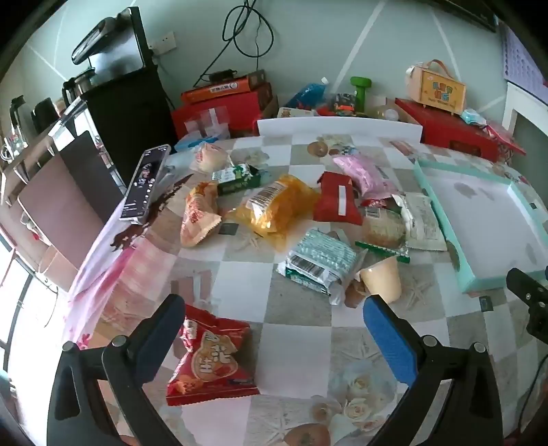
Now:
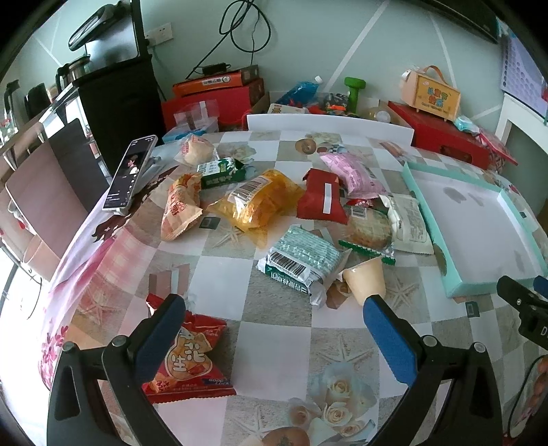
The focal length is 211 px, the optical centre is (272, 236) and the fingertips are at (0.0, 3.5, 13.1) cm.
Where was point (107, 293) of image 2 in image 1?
[130, 300]
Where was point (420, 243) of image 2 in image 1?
[433, 240]
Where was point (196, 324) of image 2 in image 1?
[221, 327]
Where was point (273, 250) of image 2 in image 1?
[293, 253]
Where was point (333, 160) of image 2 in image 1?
[346, 162]
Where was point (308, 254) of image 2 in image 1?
[326, 256]
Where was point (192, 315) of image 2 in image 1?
[216, 319]
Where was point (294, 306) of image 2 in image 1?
[315, 307]
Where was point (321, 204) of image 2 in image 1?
[336, 206]
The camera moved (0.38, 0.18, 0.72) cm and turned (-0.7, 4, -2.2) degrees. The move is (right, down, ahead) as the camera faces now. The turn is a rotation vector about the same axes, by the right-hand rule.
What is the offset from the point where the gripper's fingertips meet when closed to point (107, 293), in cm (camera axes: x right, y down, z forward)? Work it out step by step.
Match in image 1: (130, 300)
Lens distortion: too large to triangulate
Depth by eye ≈ 16.6 cm
Right of the camera ≈ -17.4 cm
Down from the camera ≈ 6.0 cm
Offset = (right, down, depth) - fingertips = (-17.4, 6.0, 16.6) - (0.0, 3.5, 13.1) = (-17.4, 2.5, 3.5) cm
Would closing now pinch that exact spot? no
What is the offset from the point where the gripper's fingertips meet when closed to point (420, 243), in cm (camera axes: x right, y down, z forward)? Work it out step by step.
Match in image 1: (433, 240)
Lens distortion: too large to triangulate
Depth by eye ≈ 20.5 cm
Right of the camera ≈ 17.5 cm
Down from the camera ≈ 0.9 cm
Offset = (right, down, depth) - fingertips = (17.5, 0.9, 20.5) - (0.0, 3.5, 13.1) = (17.5, -2.6, 7.4) cm
Would closing now pinch that exact spot? no
